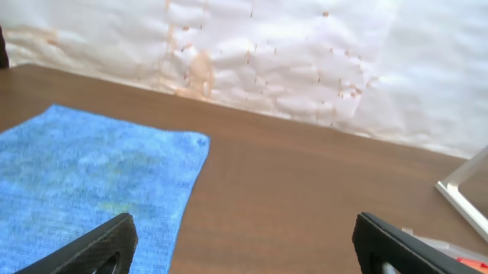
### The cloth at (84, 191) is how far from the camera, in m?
0.304

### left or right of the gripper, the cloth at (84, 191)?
left

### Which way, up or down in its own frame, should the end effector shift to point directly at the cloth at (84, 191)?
down

